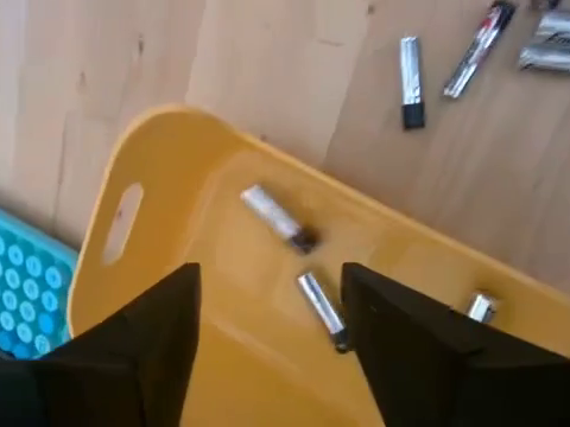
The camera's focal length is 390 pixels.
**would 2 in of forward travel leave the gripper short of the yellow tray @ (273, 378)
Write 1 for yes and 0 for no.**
1

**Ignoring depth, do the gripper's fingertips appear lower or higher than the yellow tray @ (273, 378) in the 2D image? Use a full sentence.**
In the 2D image, the gripper's fingertips appear higher than the yellow tray @ (273, 378).

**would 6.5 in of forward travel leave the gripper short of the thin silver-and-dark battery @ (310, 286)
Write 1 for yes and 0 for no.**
0

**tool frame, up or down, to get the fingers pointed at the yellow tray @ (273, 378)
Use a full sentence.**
In the end effector's frame, the vertical direction toward the yellow tray @ (273, 378) is down.

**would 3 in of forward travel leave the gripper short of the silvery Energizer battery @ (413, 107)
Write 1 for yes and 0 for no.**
1

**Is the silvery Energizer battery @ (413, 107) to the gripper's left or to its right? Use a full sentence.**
The side of the gripper that the silvery Energizer battery @ (413, 107) is on is the right.

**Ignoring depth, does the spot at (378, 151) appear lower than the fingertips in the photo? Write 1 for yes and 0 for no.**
0.

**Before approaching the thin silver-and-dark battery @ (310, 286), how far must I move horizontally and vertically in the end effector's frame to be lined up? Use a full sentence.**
Aligning the claw with the thin silver-and-dark battery @ (310, 286) in gripper coordinates takes 3.1 cm to the right and 5.7 cm down.

